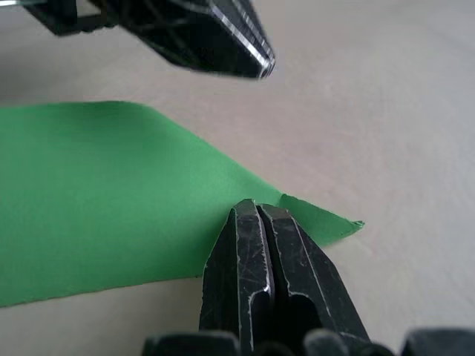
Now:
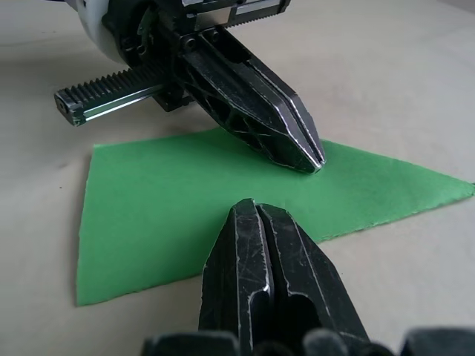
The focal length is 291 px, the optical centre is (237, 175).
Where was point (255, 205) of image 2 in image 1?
on the gripper
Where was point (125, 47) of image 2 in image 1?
moved
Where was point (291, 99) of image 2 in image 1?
moved
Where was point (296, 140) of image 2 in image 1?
moved
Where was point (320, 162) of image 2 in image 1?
moved
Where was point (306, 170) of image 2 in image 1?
moved
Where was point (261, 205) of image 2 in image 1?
on the gripper
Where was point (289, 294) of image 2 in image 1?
on the gripper
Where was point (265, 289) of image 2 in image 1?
on the gripper
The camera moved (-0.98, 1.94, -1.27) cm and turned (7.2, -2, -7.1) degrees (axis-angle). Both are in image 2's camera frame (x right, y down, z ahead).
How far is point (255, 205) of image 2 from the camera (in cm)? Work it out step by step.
Match in image 1: it moves with the camera, so can't triangulate
Estimated depth ≈ 9.5 cm
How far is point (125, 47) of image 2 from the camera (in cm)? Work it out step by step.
Match in image 1: it moved, so can't triangulate
Estimated depth ≈ 12.5 cm
